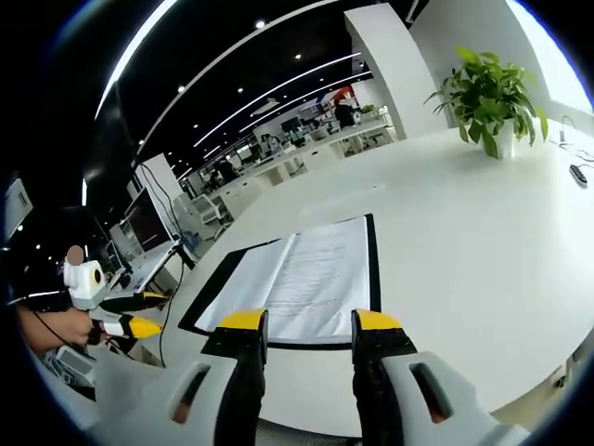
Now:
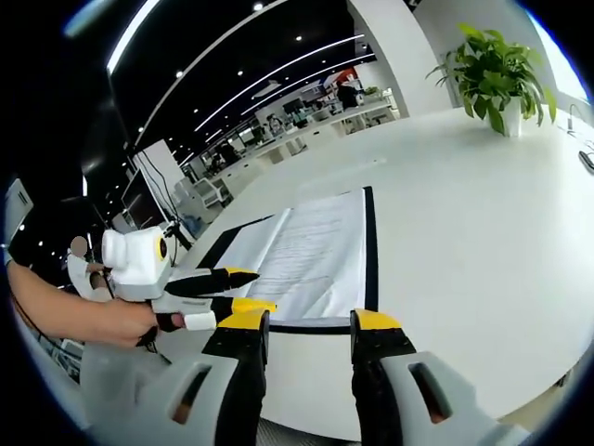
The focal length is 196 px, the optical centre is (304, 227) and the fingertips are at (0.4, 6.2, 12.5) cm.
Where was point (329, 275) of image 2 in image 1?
[337, 298]
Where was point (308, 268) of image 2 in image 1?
[318, 291]
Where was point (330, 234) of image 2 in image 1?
[336, 260]
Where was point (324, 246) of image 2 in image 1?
[331, 272]
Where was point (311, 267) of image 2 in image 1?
[320, 290]
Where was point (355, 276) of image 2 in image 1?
[361, 298]
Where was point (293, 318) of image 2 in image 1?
[306, 337]
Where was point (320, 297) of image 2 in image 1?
[331, 319]
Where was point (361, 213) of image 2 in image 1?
[363, 240]
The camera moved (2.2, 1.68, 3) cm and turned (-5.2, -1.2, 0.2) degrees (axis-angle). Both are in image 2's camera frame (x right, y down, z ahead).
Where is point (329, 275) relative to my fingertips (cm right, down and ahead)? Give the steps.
In image 1: (337, 298)
Lens distortion: too large to triangulate
Depth ~ 24.7 cm
Right of the camera ~ 3.1 cm
Down from the camera ~ 6.2 cm
From the fingertips = (right, down, depth) - fingertips = (3.1, 6.2, 24.7) - (0.4, 6.2, 12.5) = (2.7, 0.0, 12.2) cm
Would the fingertips close on that exact spot? no
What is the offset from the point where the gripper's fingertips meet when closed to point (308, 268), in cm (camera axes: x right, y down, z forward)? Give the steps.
In image 1: (318, 291)
Lens distortion: small
Corrected for the turn = (318, 291) rotated by (5.2, 1.2, -0.2) degrees = (322, 272)
Shift in x = 322 - 308 = 14 px
Pixels from centre = 322 - 304 = 18 px
Depth = (focal length * move right - pixels from centre * move ahead) / shift = (196 * 2.2 - 18 * 3) / 14 = (431.2 - 54) / 14 = 377.2 / 14 = 26.9 cm
Right of the camera = (x - centre x) * depth / focal length = (308 - 304) * 26.9 / 196 = 0.5 cm
Down from the camera = (y - centre y) * depth / focal length = (268 - 227) * 26.9 / 196 = 5.6 cm
From the fingertips = (right, down, depth) - fingertips = (0.5, 5.6, 26.9) - (0.4, 6.2, 12.5) = (0.1, -0.6, 14.4) cm
Would the fingertips close on that exact spot? no
